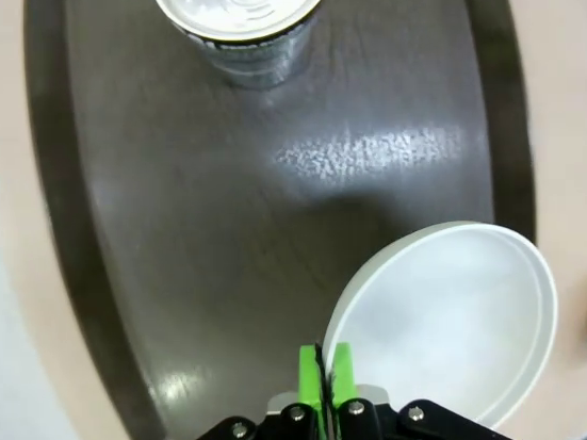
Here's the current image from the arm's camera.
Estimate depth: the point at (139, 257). I'd say 8.5 inches.
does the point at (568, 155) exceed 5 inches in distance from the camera Yes.
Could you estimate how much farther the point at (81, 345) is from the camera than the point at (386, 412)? The point at (81, 345) is 5.2 inches farther back.
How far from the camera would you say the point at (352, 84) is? Close to 8.1 inches.
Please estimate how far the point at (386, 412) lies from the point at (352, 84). Just about 6.7 inches.
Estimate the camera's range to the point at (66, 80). Somewhere near 7.5 inches.
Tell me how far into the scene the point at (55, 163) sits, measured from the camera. The camera is 7.5 inches from the point at (55, 163).
